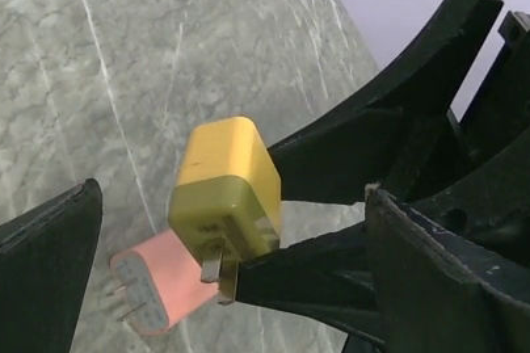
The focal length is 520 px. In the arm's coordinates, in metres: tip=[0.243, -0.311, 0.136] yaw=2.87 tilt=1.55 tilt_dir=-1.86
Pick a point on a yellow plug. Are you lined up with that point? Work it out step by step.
Yellow plug: at (224, 205)
Where the gripper would land, going straight down: (203, 209)
Offset right in the picture ≈ 0.004 m
Offset up in the picture ≈ 0.001 m
Picture right, in the arm's axes = (cos(yaw), sin(yaw)) = (cos(2.87), sin(2.87)) = (-0.963, 0.268)
Picture up, in the arm's axes = (-sin(yaw), cos(yaw)) = (-0.268, -0.963)
Move = offset right × picture right + offset up × picture up = 0.004 × (-0.963, 0.268) + 0.001 × (-0.268, -0.963) = (-0.004, 0.000) m
Goal = tip + move = (0.243, -0.311) + (-0.004, 0.000) = (0.239, -0.311) m
Distance to move = √((-0.004)² + 0.000²) = 0.004 m
Lined up (within 0.02 m)? 0.004 < 0.02, so yes
